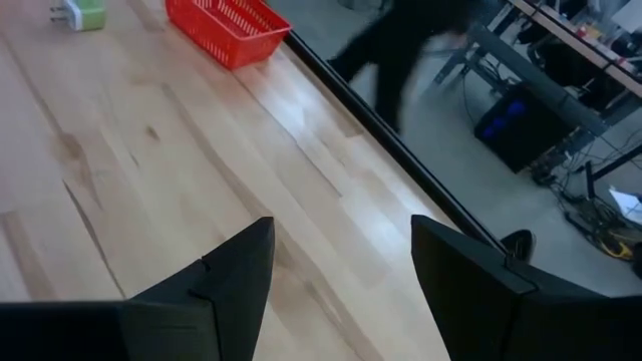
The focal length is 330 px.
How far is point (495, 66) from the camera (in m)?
2.86
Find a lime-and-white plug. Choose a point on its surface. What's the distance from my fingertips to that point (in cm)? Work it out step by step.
Where the fingertips would meet: pixel (350, 233), depth ~ 10.9 cm
Lime-and-white plug: pixel (85, 15), depth ~ 36.0 cm
Ahead = object depth - fingertip depth = 36.0 - 10.9 = 25.1 cm
Right of the fingertips ~ -27.0 cm
Down from the fingertips ~ -19.9 cm
Straight-line distance = sqrt(ahead**2 + right**2 + down**2) = sqrt(25.1**2 + (-27.0)**2 + (-19.9)**2) = 41.9 cm
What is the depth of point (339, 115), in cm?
47.8
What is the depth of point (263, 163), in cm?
36.1
